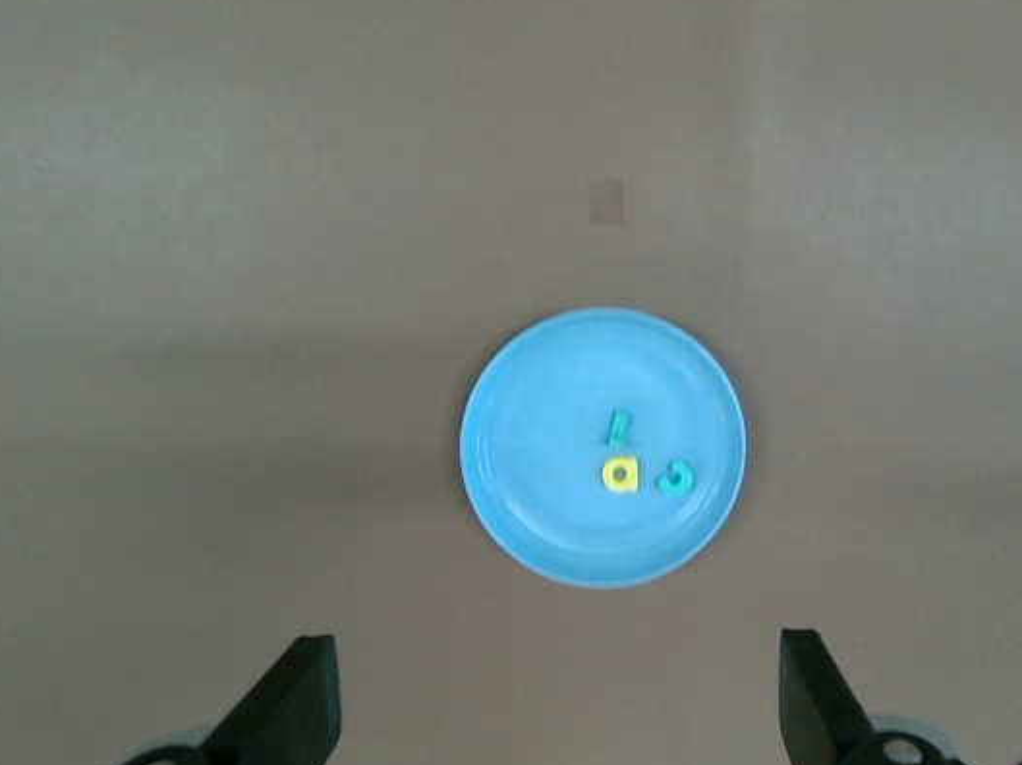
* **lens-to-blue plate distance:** 54.2 centimeters
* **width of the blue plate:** 19.9 centimeters
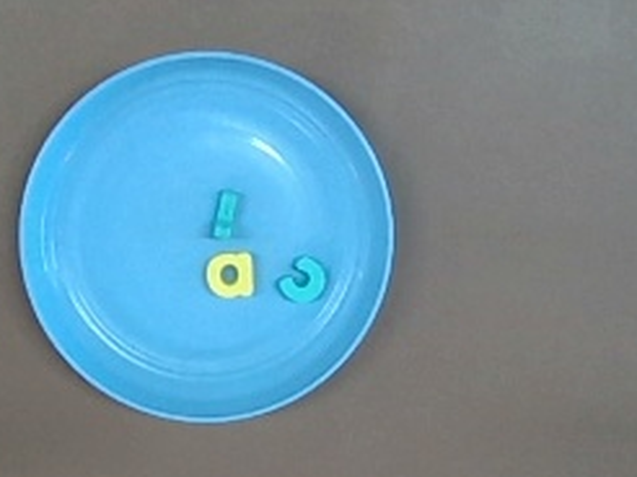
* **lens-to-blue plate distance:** 55.3 centimeters
